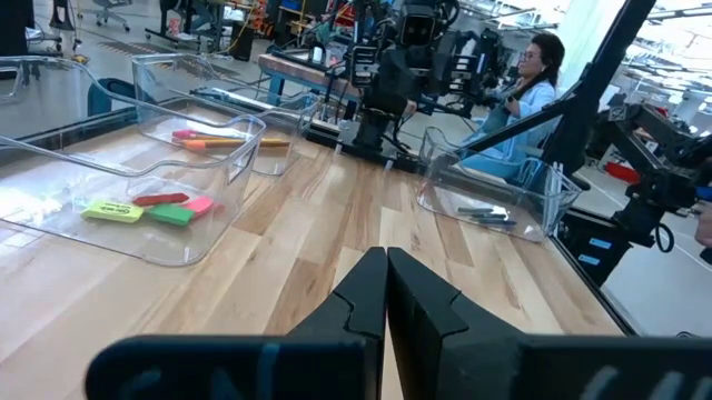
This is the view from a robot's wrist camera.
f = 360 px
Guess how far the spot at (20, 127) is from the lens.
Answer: 437 mm.
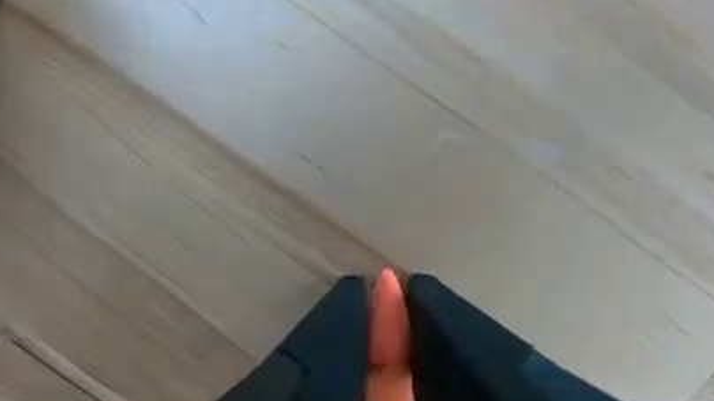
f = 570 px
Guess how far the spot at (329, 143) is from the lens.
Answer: 100 mm.
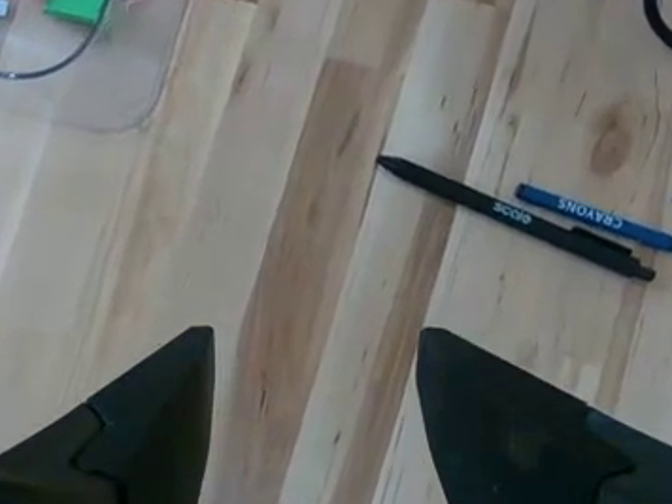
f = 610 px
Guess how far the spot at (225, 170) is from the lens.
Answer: 319 mm.
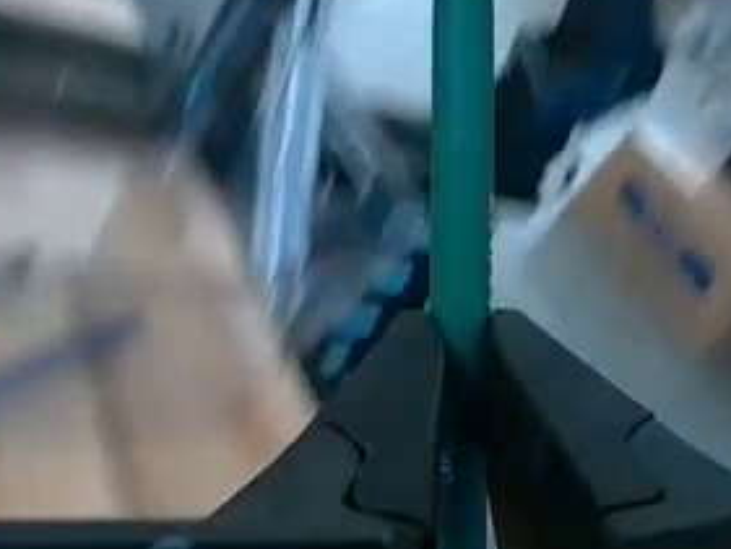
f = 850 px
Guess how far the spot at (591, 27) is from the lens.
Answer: 522 mm.
